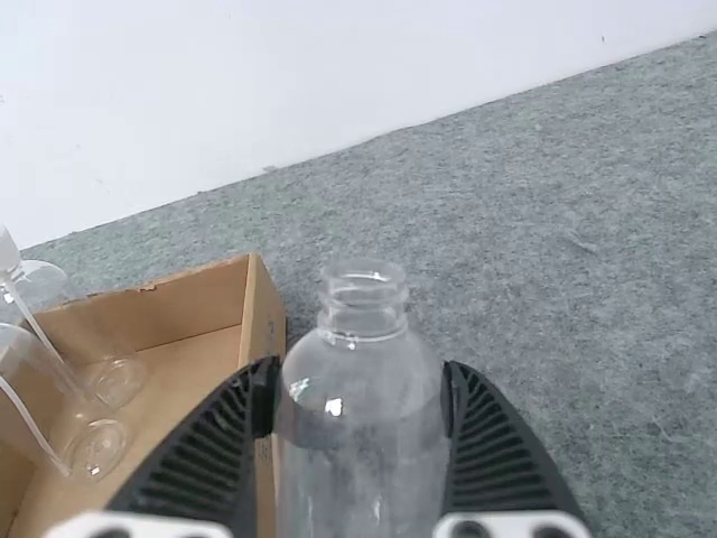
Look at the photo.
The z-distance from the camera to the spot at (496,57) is 17.9 in.
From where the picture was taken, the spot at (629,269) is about 11.5 in away.
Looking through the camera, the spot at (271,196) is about 17.6 in away.
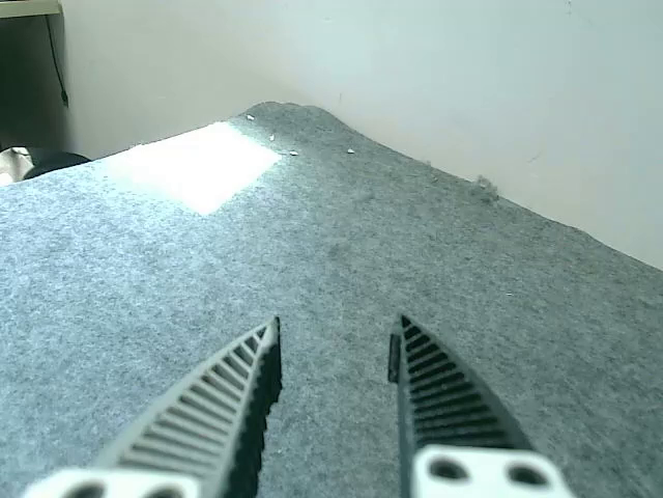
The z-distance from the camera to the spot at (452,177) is 20.1 in.
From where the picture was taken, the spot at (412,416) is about 3.8 in away.
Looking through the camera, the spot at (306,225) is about 16.1 in away.
